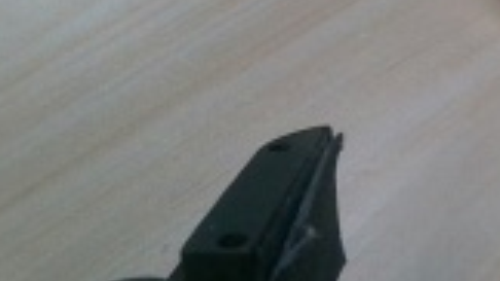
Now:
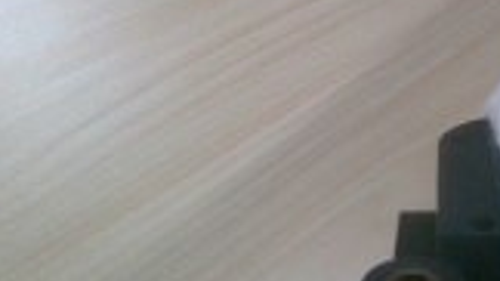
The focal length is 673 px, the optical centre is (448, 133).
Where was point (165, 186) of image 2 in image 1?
out of view
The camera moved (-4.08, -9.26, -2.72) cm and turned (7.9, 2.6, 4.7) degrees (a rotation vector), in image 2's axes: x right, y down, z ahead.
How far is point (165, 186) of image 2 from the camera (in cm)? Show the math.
Same point in image 1: out of view, so can't triangulate
Estimated depth ~ 26.0 cm
